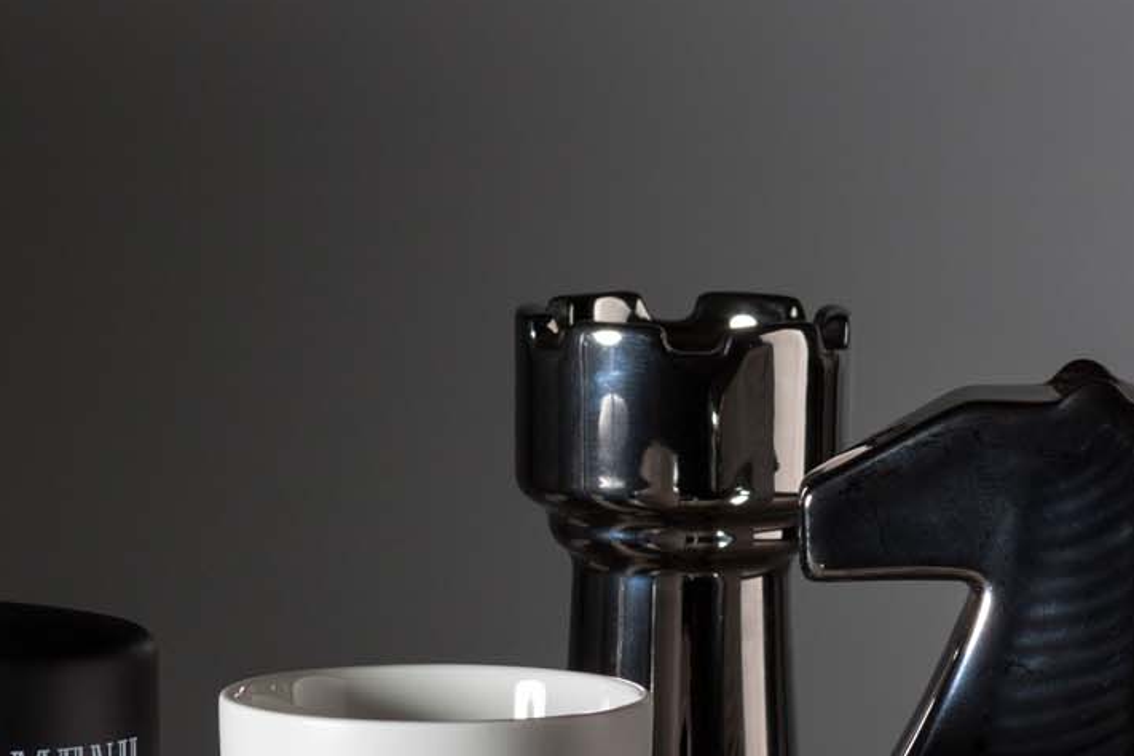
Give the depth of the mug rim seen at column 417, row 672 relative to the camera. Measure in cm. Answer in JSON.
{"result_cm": 114.5}
